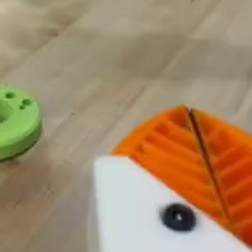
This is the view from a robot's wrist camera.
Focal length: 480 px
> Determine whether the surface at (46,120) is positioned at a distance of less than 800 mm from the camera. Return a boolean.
True
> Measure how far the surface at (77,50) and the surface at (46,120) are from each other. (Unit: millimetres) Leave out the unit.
130
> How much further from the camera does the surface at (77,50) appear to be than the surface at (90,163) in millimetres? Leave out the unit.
136
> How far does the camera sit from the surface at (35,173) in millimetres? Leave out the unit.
389
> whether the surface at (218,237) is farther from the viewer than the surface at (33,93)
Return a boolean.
False
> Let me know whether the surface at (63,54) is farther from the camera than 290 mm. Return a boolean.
True
